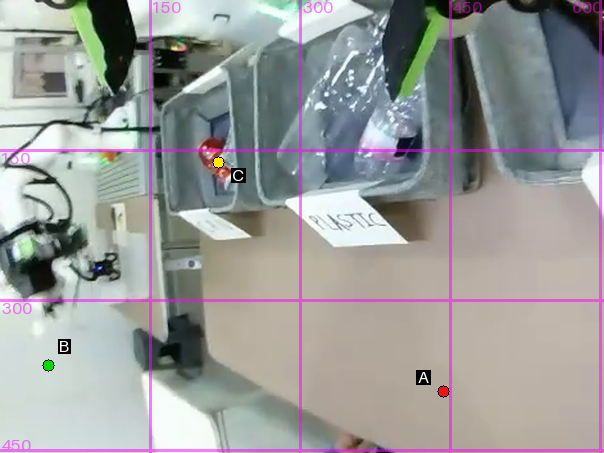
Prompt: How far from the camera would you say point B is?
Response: 2.95 meters

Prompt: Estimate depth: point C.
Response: 0.84 meters

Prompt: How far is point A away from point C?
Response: 0.55 meters

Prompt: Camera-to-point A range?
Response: 0.53 meters

